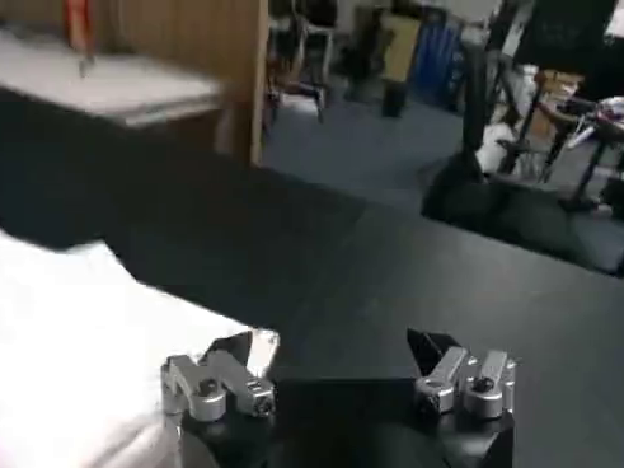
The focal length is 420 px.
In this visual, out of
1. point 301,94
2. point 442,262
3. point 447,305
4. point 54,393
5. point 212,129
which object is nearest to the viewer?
point 54,393

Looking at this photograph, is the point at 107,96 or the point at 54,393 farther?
the point at 107,96

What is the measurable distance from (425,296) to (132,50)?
148.0 centimetres

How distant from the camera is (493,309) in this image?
0.371m

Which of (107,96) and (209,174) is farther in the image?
(107,96)

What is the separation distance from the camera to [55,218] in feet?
1.274

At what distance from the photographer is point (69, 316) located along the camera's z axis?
25.6 centimetres

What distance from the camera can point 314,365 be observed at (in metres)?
0.277

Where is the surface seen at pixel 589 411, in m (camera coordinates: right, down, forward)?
(0.191, 0.122, 0.280)

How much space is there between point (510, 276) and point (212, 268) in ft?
0.986

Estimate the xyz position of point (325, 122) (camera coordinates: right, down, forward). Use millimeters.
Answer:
(146, -1163, 4362)

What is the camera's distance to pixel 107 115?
79.4 centimetres

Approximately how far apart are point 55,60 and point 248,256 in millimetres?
1042

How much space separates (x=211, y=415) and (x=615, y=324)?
406 mm

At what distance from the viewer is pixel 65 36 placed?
1.429m

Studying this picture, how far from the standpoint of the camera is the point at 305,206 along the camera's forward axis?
1.639ft

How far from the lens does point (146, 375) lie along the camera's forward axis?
0.753 feet

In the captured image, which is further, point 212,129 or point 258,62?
point 212,129

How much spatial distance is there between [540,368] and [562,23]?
2.153 metres

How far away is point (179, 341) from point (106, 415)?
66 mm

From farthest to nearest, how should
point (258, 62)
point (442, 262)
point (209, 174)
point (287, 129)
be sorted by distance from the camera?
point (287, 129) > point (258, 62) > point (209, 174) > point (442, 262)

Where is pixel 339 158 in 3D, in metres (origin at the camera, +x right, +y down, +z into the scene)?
(0.232, -0.628, 3.469)

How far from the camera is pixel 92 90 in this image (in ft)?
2.844
